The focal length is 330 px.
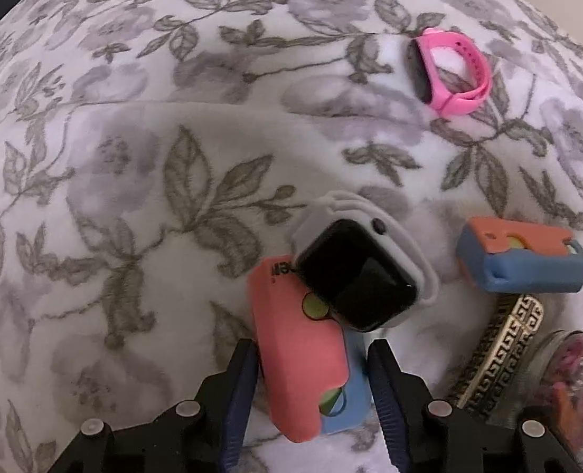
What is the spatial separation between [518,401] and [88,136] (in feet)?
0.853

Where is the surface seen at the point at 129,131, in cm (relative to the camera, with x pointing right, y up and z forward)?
(-9.1, 6.0, 15.9)

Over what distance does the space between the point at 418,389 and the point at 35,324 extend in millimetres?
188

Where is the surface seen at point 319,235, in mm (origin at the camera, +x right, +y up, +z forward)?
(9, 0, 101)

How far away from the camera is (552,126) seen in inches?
6.30

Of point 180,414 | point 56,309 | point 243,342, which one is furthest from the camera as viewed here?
point 56,309

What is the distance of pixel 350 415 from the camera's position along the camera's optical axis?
0.105 metres

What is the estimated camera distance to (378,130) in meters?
0.153

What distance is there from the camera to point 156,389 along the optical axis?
126 millimetres

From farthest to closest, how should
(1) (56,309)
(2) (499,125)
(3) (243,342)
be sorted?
(2) (499,125), (1) (56,309), (3) (243,342)

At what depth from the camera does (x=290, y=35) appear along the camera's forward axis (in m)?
0.182

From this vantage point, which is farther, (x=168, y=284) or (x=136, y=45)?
(x=136, y=45)

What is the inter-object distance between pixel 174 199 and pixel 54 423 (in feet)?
0.464

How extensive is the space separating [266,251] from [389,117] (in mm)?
96

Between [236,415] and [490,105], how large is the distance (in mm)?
211

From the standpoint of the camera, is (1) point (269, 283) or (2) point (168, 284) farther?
(2) point (168, 284)

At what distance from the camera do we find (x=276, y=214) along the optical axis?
0.147m

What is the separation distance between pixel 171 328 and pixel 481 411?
142mm

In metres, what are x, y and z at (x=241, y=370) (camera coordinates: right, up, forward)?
(-0.016, -0.042, 0.095)

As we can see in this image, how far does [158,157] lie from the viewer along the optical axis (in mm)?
156

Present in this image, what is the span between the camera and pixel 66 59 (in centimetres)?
19.3

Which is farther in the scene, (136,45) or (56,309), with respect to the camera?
(136,45)

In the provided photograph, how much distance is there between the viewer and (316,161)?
15.3 cm
